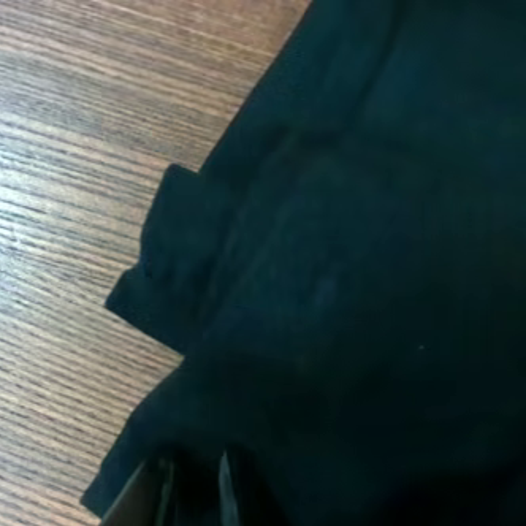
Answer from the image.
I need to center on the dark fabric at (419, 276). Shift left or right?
right
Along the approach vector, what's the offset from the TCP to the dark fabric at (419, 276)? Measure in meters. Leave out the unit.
0.049
